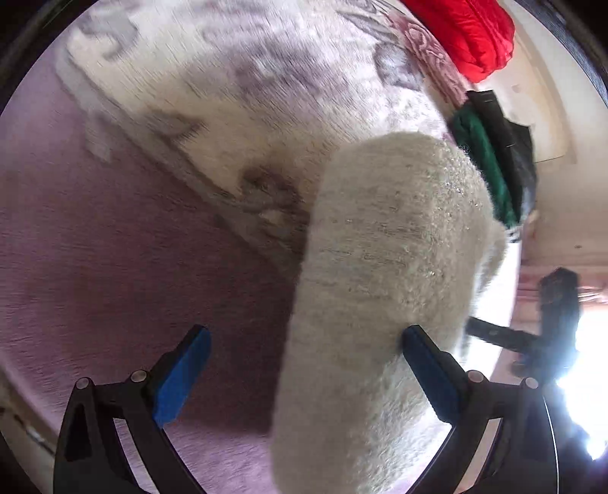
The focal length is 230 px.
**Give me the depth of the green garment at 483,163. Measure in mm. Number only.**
316

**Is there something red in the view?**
Yes, there's a red fabric item near the top right.

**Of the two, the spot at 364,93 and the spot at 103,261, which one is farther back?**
spot at 364,93

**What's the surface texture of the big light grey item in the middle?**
It looks fuzzy, like fleece or a soft knit.

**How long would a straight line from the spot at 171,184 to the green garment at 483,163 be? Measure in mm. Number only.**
483

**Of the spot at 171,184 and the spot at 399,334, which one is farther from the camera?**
spot at 171,184

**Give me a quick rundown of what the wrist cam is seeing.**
A fuzzy light grey piece of fabric hangs or stands up in front of the gripper, over a bed-like surface with purple and cream covers. Red, green and black fabric items sit near the upper right. A second dark arm-like device and a bright light are visible at the right edge.

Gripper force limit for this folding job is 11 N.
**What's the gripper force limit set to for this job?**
The gripper force limit is 11 N.

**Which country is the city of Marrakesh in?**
Morocco

